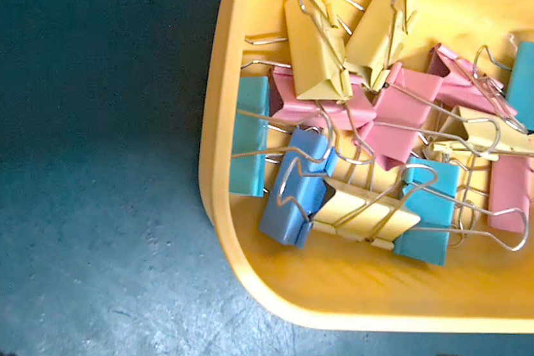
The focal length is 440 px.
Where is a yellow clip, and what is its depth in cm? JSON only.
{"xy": [375, 46], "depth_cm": 21.3}
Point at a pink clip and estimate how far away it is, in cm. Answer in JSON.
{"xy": [396, 108], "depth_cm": 22.1}
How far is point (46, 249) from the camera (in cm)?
18.7
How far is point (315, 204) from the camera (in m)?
0.209
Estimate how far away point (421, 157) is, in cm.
23.0
